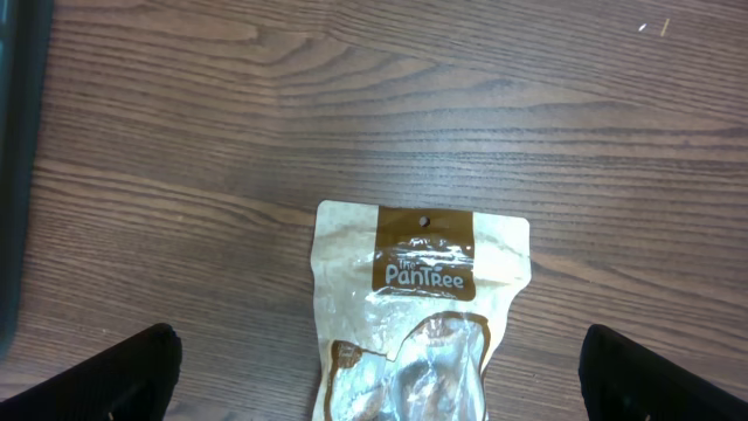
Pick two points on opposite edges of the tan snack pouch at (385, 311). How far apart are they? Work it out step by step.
Physical span ~ 14.0 cm
Edges: (314, 311), (507, 311)
Apparent span = 507 - 314 = 193 px
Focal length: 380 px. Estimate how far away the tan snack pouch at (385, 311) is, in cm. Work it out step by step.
Depth = focal length * physical span / apparent span = 380 * 14.0 / 193 = 27.6 cm
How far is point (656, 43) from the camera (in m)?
0.274
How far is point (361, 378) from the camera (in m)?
0.270
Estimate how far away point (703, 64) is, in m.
0.276
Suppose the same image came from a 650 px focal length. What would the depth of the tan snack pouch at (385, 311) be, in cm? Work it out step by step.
Depth = focal length * physical span / apparent span = 650 * 14.0 / 193 = 47.2 cm
